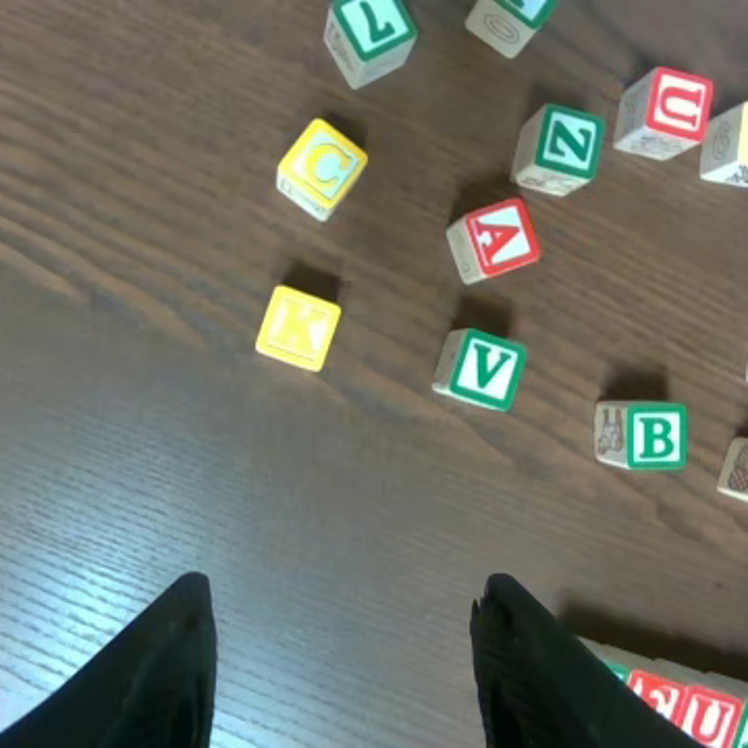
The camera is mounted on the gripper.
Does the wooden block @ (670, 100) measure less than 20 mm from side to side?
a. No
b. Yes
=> a.
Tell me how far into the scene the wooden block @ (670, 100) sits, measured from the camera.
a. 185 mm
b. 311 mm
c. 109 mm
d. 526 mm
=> b.
